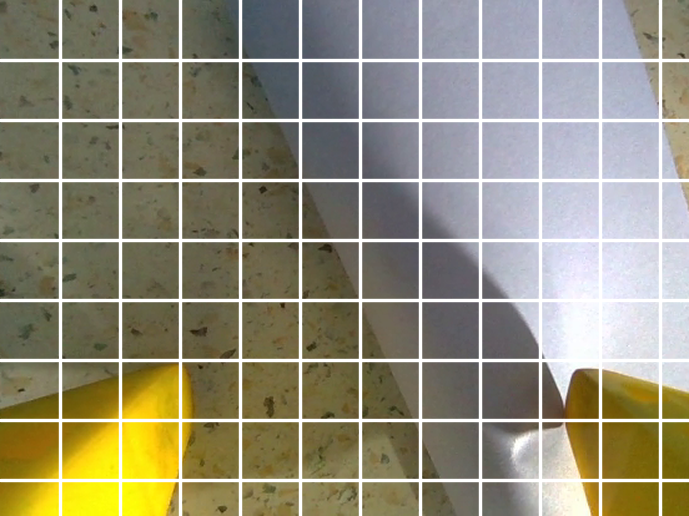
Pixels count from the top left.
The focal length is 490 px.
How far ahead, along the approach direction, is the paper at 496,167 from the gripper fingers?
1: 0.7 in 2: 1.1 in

2: 1.1 in

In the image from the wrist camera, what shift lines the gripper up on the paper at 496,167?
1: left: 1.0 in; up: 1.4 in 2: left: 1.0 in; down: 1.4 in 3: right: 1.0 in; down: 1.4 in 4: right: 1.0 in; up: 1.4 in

4: right: 1.0 in; up: 1.4 in

